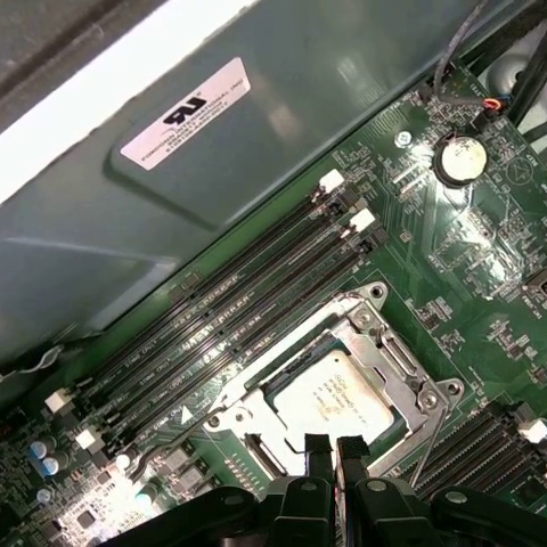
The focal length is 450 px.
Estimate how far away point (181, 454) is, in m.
0.20
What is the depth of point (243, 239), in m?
0.20
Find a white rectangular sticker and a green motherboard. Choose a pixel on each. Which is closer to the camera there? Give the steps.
White rectangular sticker: pixel (229, 84), depth ≈ 9.3 cm
Green motherboard: pixel (509, 299), depth ≈ 20.3 cm
Comparison: 9.3 < 20.3
Answer: white rectangular sticker
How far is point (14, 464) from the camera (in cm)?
20.4
